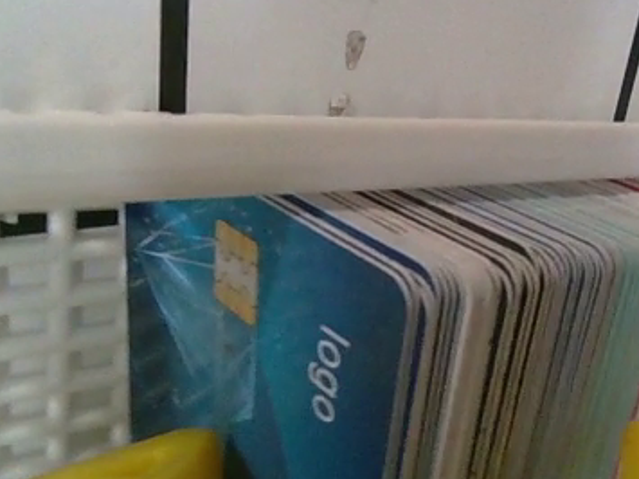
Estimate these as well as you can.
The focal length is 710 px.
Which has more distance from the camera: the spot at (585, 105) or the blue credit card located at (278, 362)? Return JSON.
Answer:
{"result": "spot at (585, 105)"}
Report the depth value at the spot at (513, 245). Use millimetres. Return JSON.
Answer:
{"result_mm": 75}
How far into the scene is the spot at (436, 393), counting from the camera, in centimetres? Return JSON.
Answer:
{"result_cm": 6.9}
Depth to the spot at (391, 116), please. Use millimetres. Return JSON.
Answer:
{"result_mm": 123}
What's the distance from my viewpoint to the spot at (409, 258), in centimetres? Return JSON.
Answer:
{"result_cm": 6.7}
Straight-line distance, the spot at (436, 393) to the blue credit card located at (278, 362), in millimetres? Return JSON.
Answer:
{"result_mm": 18}
